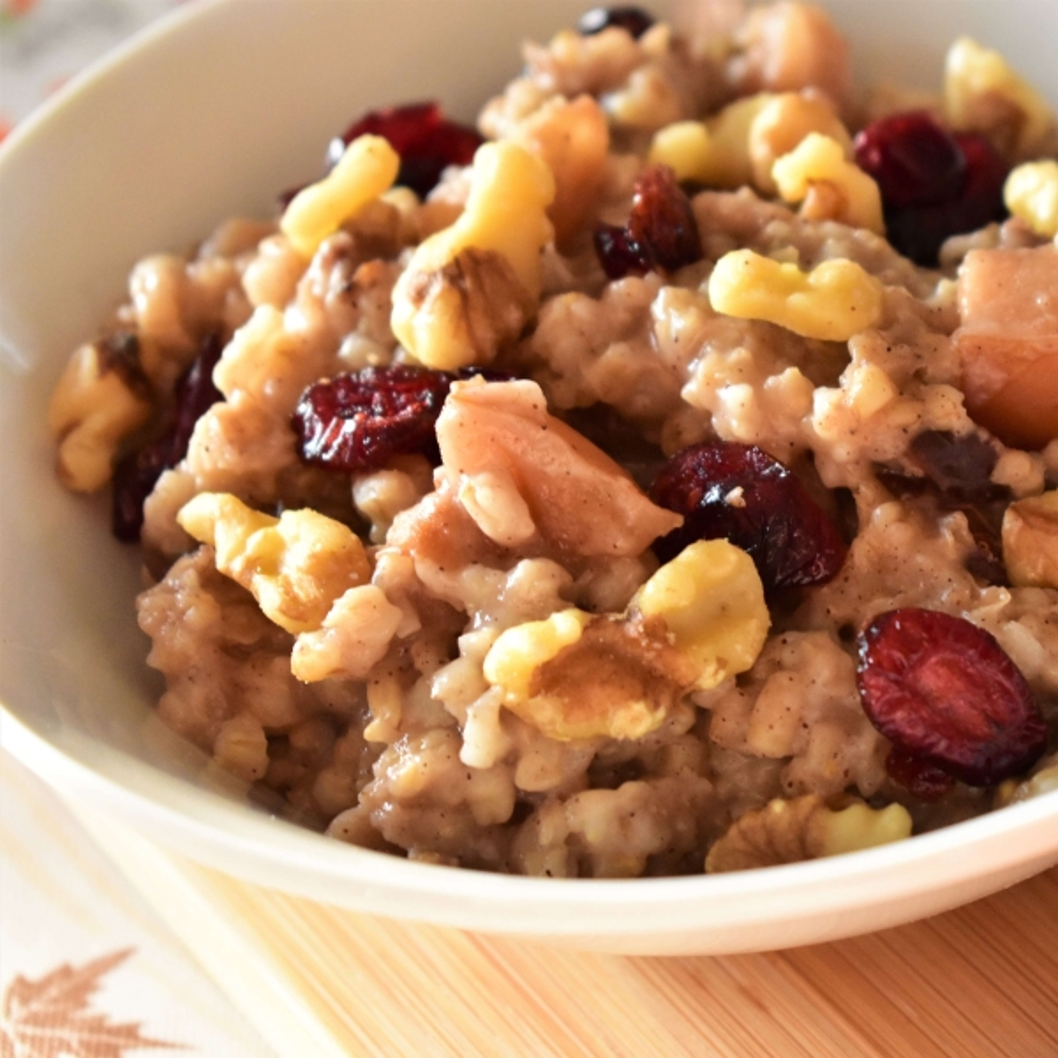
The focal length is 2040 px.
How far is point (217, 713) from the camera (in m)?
0.148
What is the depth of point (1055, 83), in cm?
18.5
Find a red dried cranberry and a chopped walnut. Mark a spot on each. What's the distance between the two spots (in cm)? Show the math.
Red dried cranberry: at (164, 445), depth ≈ 16.4 cm
Chopped walnut: at (478, 265), depth ≈ 15.1 cm
Gap in the image plane ≈ 2.8 cm
Depth gap = 16.4 − 15.1 = 1.3 cm
Straight-line distance = √(gap in the image plane² + depth gap²) = √(2.8² + 1.3²) = 3.1 cm
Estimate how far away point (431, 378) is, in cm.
15.0
